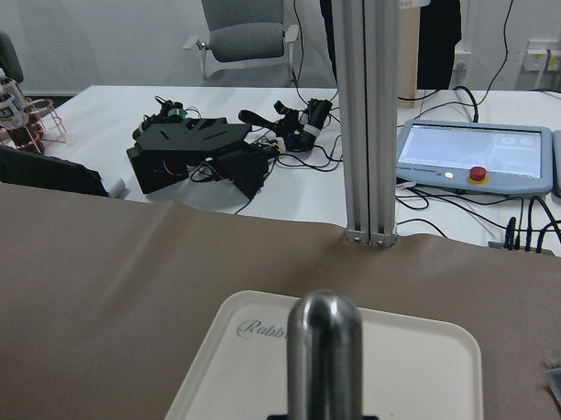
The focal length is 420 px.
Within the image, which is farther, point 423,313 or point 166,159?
point 166,159

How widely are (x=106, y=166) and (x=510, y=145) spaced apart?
0.953 m

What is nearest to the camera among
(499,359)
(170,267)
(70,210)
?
(499,359)

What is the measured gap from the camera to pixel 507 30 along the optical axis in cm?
212.4

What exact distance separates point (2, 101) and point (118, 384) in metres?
0.922

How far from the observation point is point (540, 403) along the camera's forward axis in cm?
40.8

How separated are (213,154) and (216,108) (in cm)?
46.3

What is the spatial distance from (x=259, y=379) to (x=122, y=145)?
89.4 cm

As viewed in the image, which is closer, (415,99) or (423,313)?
(423,313)

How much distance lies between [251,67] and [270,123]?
1.547m

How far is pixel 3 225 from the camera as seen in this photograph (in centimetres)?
78.8

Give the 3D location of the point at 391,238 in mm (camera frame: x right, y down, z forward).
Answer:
(153, 39, 582)

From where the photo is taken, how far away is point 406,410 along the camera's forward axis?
423 millimetres

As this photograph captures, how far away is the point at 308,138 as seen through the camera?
97.5 centimetres

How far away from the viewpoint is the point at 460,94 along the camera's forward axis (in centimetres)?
110.8

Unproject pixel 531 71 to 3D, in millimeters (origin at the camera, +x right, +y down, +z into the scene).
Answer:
(1320, -730, 2206)

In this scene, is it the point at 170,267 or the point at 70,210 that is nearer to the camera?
the point at 170,267

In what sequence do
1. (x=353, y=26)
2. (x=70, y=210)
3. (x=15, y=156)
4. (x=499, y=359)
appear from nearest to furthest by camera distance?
(x=353, y=26) → (x=499, y=359) → (x=70, y=210) → (x=15, y=156)

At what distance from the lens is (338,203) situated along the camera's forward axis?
853mm

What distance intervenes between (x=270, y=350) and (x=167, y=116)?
2.362 feet

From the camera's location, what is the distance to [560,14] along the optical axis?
79.16 inches

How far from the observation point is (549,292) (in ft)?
1.643

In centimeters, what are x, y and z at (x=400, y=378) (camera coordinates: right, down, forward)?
(12.7, 17.9, 44.9)
